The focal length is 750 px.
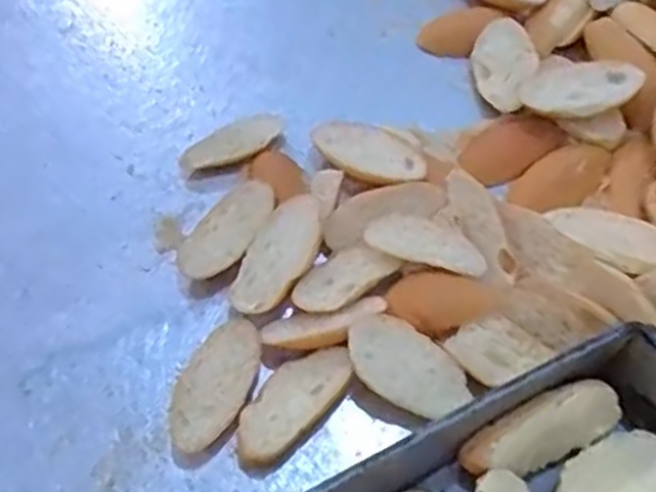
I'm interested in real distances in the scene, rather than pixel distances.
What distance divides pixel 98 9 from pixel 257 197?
0.771 ft

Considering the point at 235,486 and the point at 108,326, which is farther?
the point at 108,326

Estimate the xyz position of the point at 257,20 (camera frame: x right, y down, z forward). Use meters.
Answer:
(-0.055, -0.175, 0.585)

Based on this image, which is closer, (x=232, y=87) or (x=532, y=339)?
(x=532, y=339)

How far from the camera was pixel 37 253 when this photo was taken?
0.480 meters

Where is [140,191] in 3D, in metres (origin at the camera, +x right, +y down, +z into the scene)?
(-0.128, -0.037, 0.506)

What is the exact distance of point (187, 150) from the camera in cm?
51.9

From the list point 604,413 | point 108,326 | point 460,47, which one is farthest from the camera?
point 460,47

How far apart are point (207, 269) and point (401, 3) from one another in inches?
10.99

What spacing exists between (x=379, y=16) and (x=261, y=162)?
16.7cm

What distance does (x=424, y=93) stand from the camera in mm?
548

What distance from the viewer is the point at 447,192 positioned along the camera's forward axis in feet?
1.560

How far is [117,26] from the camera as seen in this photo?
58.1 cm

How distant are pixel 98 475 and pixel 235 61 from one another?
1.027ft

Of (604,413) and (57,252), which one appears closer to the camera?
(604,413)

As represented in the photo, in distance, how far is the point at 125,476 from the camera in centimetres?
41.2

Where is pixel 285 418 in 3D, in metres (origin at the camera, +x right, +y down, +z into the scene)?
(-0.024, 0.097, 0.417)

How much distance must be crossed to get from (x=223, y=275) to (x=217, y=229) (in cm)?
3.1

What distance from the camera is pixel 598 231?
46.7 centimetres

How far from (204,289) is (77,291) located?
81mm

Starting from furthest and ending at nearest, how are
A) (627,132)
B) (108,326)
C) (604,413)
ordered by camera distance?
(627,132)
(108,326)
(604,413)

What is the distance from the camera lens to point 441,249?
456mm

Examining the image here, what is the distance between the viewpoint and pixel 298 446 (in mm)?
418
